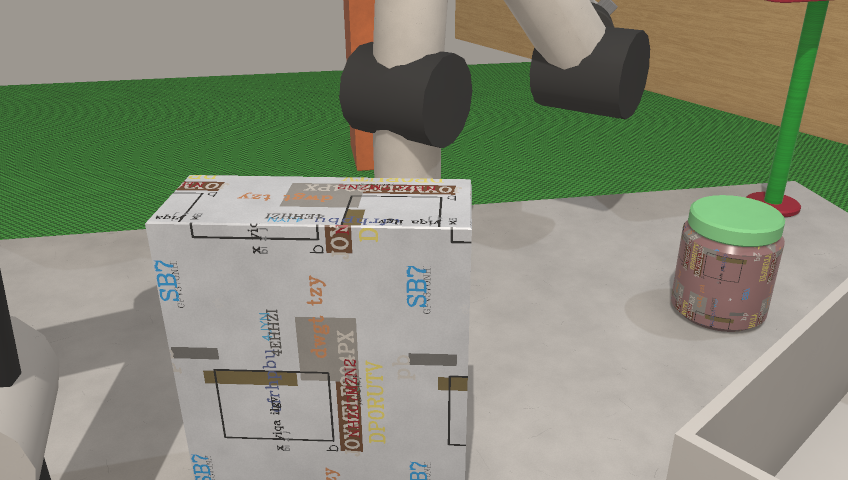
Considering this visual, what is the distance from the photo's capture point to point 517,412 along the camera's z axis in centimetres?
51.9

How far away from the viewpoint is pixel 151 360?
22.69 inches

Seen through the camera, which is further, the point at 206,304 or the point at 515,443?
the point at 515,443

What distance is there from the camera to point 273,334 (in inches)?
14.75

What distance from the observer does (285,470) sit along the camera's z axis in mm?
416

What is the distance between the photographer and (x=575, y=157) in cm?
327.9

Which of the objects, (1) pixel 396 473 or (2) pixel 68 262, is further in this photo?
(2) pixel 68 262

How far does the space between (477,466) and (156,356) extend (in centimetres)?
27.5

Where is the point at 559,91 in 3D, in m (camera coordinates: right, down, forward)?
(0.129, -0.141, 0.697)

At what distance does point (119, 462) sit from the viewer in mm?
476

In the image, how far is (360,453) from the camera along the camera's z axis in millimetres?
407

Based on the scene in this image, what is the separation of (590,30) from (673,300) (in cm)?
25.2

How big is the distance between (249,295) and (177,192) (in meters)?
0.069

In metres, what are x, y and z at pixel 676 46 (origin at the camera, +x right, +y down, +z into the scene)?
(1.393, -1.068, 4.043)

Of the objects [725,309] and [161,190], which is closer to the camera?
[725,309]

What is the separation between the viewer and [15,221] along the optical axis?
2.697m

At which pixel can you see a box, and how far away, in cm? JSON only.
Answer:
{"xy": [318, 324], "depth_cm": 37.1}

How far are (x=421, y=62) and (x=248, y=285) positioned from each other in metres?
0.319
